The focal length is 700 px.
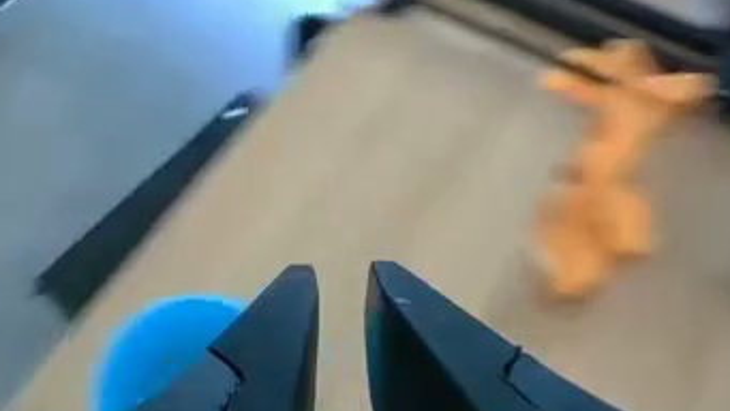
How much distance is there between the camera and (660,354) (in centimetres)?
58.3

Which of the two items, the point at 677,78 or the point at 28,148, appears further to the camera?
the point at 28,148

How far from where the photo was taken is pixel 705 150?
695mm

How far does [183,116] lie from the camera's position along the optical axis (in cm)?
157.5

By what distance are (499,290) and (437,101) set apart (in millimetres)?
145

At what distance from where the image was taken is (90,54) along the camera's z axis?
5.388 ft

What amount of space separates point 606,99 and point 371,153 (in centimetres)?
28.6

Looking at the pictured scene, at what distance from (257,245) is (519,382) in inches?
14.33

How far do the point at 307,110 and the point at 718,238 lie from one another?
1.292ft

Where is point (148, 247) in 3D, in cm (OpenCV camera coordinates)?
(-13.3, 2.6, 41.4)

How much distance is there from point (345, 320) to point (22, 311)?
1.103 metres

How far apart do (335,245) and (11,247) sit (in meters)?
1.164

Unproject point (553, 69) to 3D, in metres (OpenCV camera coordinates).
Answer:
(0.184, -0.136, 0.709)

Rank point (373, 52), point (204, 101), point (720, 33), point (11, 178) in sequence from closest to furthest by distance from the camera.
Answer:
point (373, 52) < point (720, 33) < point (11, 178) < point (204, 101)

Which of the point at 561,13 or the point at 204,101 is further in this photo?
the point at 204,101

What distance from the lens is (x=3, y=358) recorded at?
1232mm

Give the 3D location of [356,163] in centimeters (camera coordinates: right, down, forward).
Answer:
(-0.7, -2.8, 46.4)

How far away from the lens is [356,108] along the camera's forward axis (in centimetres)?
48.7

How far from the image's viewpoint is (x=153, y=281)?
403mm

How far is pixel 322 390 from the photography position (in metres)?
0.385

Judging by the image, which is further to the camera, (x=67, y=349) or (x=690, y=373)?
(x=690, y=373)

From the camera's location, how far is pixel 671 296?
0.610m

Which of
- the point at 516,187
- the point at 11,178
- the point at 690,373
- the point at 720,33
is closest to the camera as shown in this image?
the point at 516,187
